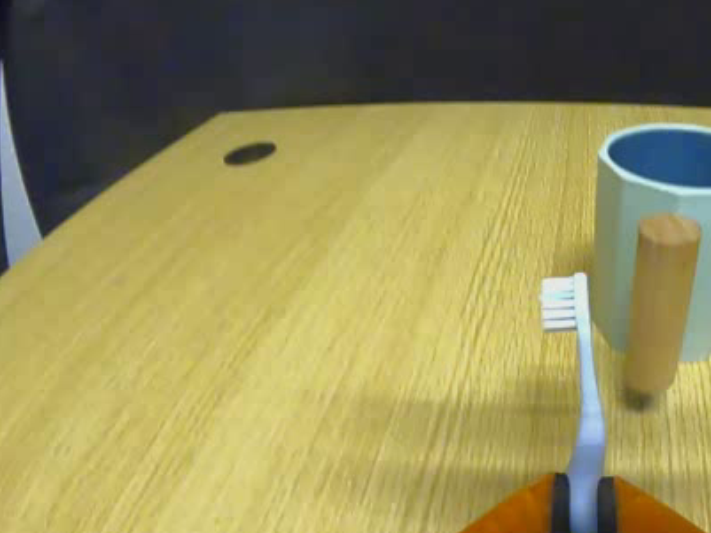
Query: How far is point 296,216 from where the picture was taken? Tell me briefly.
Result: The picture puts point 296,216 at a depth of 45.8cm.
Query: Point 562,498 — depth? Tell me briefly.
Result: Point 562,498 is at a depth of 12.2cm.
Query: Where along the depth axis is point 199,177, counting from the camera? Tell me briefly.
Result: Looking through the camera, point 199,177 is about 58.3cm away.
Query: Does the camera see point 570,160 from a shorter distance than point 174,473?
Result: nope
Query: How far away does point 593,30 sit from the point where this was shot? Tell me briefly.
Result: The estimated depth of point 593,30 from the camera is 50.0cm.
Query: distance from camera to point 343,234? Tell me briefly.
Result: The estimated depth of point 343,234 from the camera is 41.8cm.
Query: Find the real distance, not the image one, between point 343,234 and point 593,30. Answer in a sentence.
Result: The segment joining point 343,234 and point 593,30 has a length of 35.6cm.
